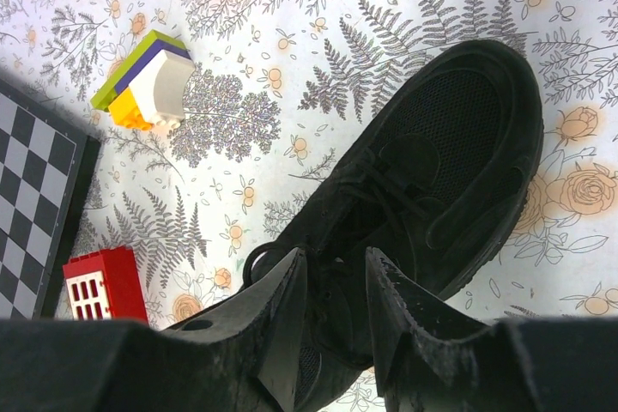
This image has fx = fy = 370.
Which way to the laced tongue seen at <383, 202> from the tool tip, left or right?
Right, as far as I can tell.
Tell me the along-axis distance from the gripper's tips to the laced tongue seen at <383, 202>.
Approximately 0.036 metres.
